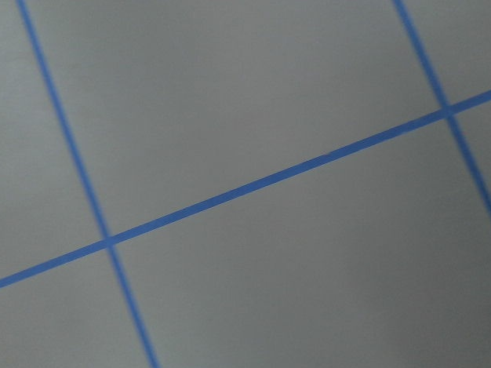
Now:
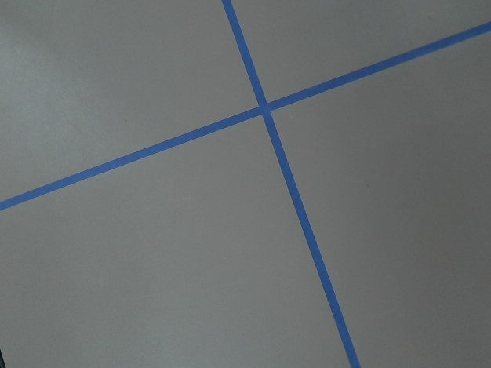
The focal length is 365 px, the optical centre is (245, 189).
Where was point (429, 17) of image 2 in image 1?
[264, 150]
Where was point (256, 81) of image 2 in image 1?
[99, 214]
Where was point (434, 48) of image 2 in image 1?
[269, 181]
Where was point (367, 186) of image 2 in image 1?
[207, 320]
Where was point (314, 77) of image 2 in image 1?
[155, 210]
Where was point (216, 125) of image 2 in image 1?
[63, 257]
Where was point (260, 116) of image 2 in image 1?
[105, 249]
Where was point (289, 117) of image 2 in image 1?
[131, 250]
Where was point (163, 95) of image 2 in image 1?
[13, 227]
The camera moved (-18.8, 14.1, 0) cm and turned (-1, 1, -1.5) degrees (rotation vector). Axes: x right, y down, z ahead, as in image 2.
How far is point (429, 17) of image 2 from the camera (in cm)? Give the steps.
Match in image 1: (264, 150)
Lens distortion: small
With the camera's turn undone = (264, 150) rotated by (1, -1, 1.5) degrees = (259, 144)
Parallax in x = 259 - 429 = -170 px
Pixels from centre = 259 - 245 = 14 px
Depth = (focal length * move right - pixels from centre * move ahead) / parallax = (365 * (-18.8) - 14 * 0) / (-170) = (-6862 - 0) / (-170) = -6862 / (-170) = 40.4 cm
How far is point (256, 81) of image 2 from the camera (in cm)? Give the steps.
Match in image 1: (99, 214)
Lens distortion: small
With the camera's turn undone = (99, 214) rotated by (1, -1, 1.5) degrees = (91, 204)
Parallax in x = 91 - 256 = -165 px
Pixels from centre = 91 - 245 = -154 px
Depth = (focal length * move right - pixels from centre * move ahead) / parallax = (365 * (-18.8) - (-154) * 0) / (-165) = (-6862 - 0) / (-165) = -6862 / (-165) = 41.6 cm
